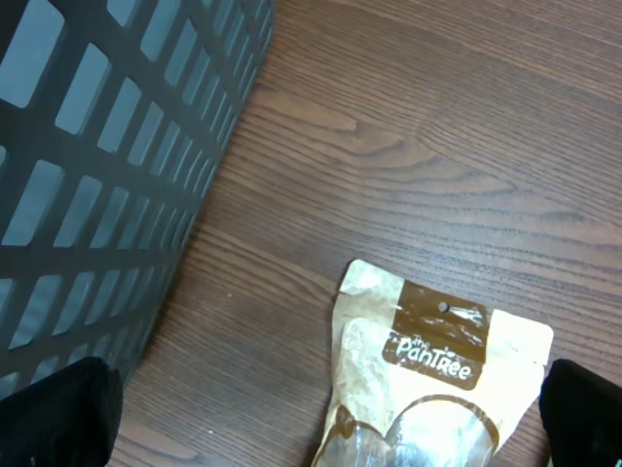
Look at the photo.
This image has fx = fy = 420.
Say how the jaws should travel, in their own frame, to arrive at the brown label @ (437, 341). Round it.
Shift 9cm right, 13cm down and 17cm forward.

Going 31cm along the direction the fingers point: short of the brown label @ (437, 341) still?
No.

